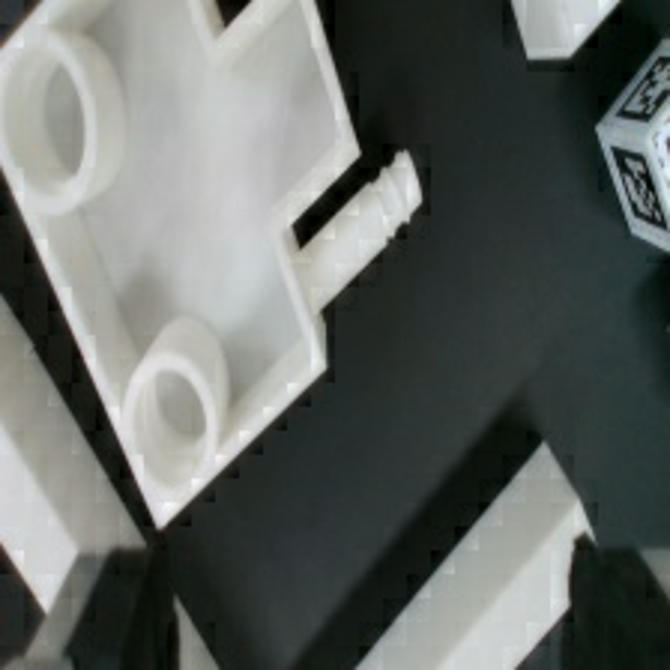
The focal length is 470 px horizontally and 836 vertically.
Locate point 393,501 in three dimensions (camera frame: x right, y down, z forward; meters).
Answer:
(0.024, 0.042, 0.208)

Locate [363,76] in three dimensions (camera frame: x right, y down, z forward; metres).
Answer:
(0.009, -0.054, 0.178)

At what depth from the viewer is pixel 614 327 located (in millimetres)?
199

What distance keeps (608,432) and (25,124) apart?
0.236 meters

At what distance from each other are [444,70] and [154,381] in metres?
0.128

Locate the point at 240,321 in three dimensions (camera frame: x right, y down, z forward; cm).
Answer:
(-4.0, -0.2, 18.8)

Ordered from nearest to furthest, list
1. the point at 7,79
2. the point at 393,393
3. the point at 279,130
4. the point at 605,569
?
the point at 605,569
the point at 7,79
the point at 279,130
the point at 393,393

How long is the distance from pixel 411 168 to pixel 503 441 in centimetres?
8.5

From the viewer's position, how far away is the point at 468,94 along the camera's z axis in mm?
181

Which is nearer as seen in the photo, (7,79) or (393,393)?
(7,79)

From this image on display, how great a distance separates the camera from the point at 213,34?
0.495 ft

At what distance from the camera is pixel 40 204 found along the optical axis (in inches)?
6.01

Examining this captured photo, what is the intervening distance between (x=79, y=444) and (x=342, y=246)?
0.380 feet

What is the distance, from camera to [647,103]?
166mm

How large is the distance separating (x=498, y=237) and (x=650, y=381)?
7.9cm

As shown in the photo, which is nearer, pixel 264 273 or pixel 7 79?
pixel 7 79

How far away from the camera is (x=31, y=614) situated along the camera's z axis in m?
0.209

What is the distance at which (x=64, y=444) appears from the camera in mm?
184

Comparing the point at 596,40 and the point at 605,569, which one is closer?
the point at 605,569

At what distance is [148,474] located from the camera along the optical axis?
170mm

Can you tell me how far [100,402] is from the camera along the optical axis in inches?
7.64

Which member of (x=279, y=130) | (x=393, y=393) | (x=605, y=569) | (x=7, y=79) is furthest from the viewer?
(x=393, y=393)

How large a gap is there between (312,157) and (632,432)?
15.5 cm
